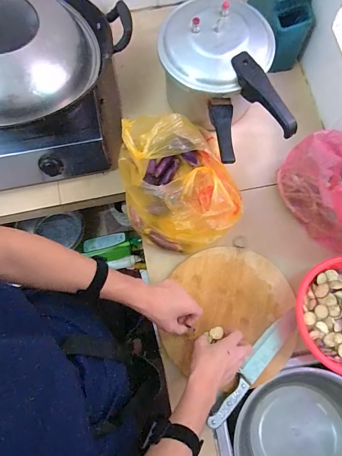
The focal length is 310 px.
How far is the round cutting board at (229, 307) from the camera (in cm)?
67.6
